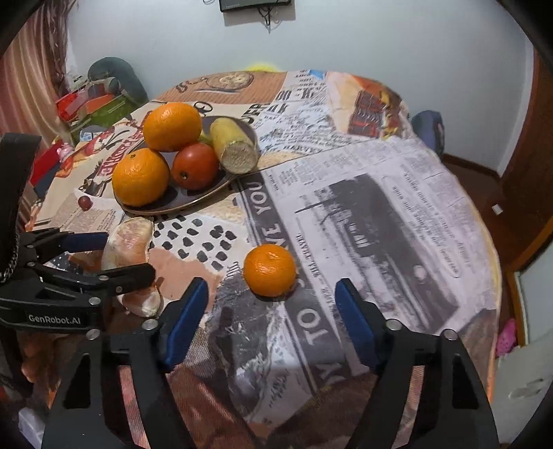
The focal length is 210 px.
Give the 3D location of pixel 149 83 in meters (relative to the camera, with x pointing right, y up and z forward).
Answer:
(-0.890, 1.070, 1.115)

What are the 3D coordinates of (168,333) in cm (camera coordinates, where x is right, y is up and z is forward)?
(-3.9, -4.0, 6.8)

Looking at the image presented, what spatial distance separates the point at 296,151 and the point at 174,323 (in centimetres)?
22.7

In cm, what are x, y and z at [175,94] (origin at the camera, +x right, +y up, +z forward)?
(-25.7, 36.5, 45.2)

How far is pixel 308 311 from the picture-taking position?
140mm

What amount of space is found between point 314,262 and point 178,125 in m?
0.172

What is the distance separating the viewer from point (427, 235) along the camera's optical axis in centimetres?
16.5

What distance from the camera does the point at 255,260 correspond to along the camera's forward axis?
0.142m

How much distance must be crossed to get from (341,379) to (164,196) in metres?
0.233

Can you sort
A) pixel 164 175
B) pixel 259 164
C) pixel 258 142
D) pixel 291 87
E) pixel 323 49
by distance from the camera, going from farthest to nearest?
pixel 323 49 → pixel 291 87 → pixel 258 142 → pixel 259 164 → pixel 164 175

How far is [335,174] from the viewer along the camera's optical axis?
21.8 centimetres

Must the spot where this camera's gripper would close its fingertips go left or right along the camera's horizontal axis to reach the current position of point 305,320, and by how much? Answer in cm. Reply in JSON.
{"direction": "right", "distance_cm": 2.3}

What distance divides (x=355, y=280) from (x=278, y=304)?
0.061 metres

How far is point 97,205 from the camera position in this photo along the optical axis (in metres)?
0.225

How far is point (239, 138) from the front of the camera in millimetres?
182

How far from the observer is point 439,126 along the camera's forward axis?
0.859 metres

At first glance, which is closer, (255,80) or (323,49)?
(255,80)

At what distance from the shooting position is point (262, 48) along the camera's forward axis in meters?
0.925

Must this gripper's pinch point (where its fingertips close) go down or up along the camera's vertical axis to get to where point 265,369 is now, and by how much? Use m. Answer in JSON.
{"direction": "down", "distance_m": 0.053}

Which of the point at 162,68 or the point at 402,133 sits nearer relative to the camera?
the point at 402,133

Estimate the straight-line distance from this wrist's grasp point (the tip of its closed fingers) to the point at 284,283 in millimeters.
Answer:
11

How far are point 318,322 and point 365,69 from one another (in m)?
1.371

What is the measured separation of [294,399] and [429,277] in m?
0.142

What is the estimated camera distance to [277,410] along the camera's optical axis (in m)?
0.099

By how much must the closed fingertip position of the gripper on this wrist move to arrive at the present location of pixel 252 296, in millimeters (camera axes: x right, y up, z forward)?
(-14, -13, 22)

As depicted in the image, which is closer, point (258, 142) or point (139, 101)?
point (258, 142)

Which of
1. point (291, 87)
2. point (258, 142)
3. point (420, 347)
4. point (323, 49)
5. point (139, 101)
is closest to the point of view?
point (420, 347)
